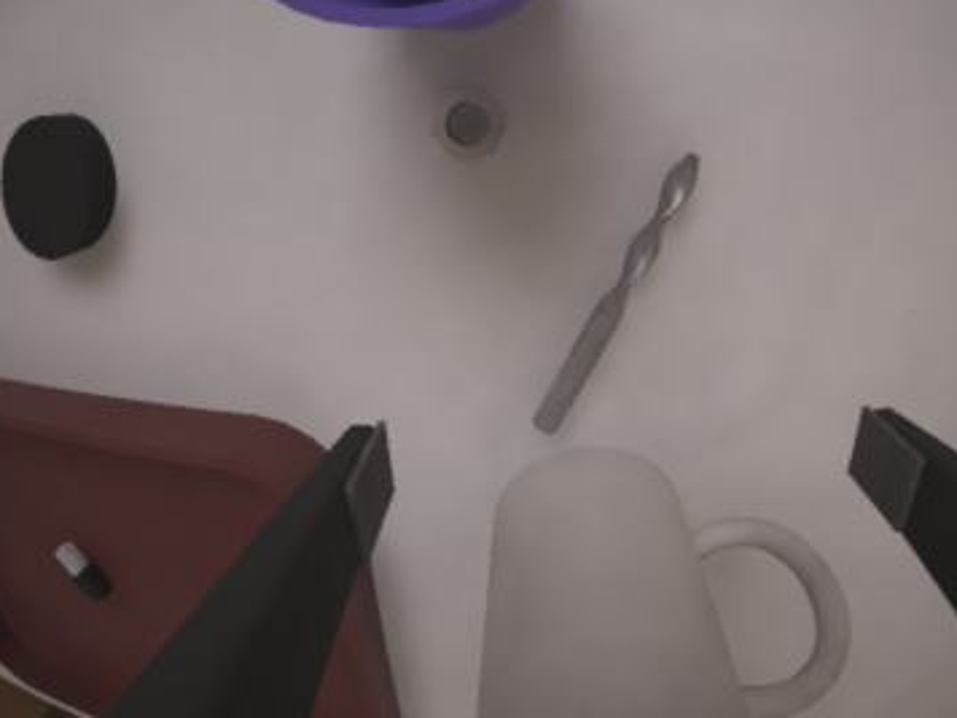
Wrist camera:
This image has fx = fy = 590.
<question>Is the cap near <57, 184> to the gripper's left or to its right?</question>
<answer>The side of the gripper that the cap near <57, 184> is on is the left.</answer>
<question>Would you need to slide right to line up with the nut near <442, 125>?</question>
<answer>nope</answer>
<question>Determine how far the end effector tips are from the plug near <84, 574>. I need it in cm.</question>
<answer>Distance from the claw tips to the plug near <84, 574> is estimated at 29.1 centimetres.</answer>
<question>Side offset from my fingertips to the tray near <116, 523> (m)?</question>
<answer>Centering the tool tip on the tray near <116, 523> calls for a sideways translation of 0.213 metres to the left.</answer>
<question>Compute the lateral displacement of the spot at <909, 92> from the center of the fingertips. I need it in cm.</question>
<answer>Laterally, the spot at <909, 92> lies away from the gripper tips by 10.8 centimetres to the right.</answer>
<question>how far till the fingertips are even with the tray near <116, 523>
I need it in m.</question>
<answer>Measured along the approach axis, the fingertips are short of the tray near <116, 523> by 0.089 metres.</answer>
